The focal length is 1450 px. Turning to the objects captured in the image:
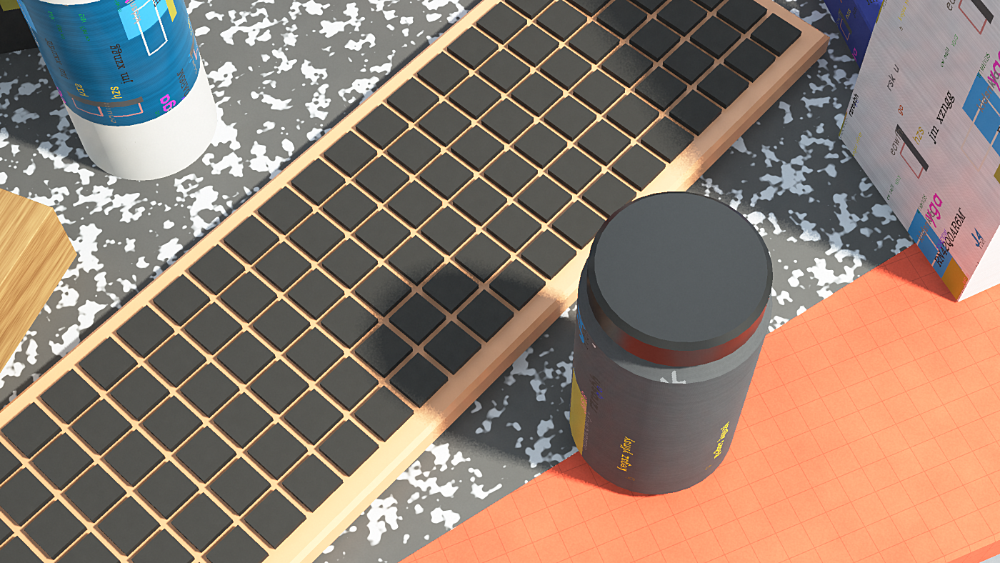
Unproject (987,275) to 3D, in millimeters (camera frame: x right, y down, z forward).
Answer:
(195, -2, 582)

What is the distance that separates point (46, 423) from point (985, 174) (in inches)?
14.34

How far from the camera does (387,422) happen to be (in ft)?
1.809

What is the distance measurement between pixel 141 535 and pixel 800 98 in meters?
0.337

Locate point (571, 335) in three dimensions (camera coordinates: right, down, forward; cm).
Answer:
(2.9, 2.2, 58.8)

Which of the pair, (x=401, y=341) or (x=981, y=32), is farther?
(x=401, y=341)

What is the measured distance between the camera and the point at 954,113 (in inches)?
21.27

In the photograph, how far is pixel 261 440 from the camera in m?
0.548

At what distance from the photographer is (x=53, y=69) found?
57.4 cm

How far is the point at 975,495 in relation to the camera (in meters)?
0.553

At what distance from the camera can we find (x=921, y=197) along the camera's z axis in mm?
588

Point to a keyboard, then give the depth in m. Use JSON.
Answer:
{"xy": [378, 281], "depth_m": 0.582}

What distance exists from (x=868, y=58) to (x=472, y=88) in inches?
6.54

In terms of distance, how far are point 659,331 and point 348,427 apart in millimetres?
152

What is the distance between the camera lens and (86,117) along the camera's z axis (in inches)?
23.34

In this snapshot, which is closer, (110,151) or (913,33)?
(913,33)

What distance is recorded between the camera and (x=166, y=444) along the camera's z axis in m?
0.548

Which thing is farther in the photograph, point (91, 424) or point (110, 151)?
point (110, 151)
